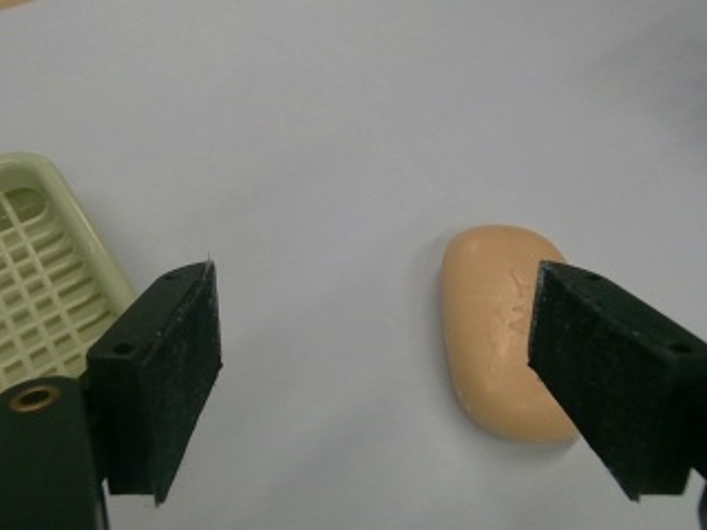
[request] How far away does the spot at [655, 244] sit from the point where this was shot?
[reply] Roughly 0.241 metres.
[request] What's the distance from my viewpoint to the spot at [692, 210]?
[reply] About 0.256 metres from the camera.
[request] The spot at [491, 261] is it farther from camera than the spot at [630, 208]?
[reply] no
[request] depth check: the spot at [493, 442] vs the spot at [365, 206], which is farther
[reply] the spot at [365, 206]
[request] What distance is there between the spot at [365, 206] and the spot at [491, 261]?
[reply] They're about 0.069 metres apart.
